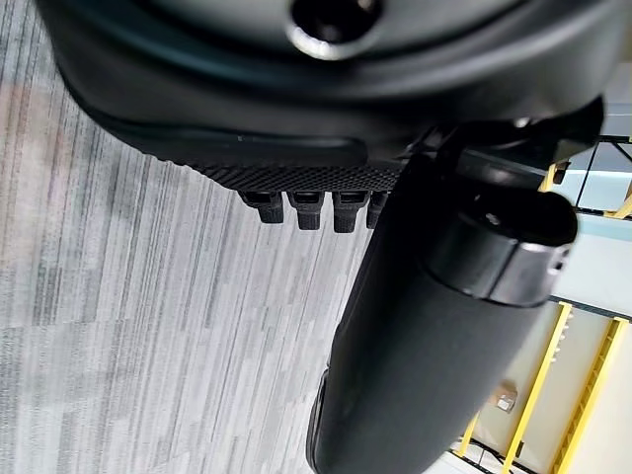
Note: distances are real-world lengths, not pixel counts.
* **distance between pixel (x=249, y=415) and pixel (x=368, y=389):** 121 cm
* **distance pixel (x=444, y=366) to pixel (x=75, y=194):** 65 cm
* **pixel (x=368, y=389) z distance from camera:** 6 cm
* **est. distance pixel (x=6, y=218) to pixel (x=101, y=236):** 13 cm
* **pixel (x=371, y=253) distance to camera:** 6 cm
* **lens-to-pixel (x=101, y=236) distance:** 56 cm
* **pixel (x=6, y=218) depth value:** 44 cm
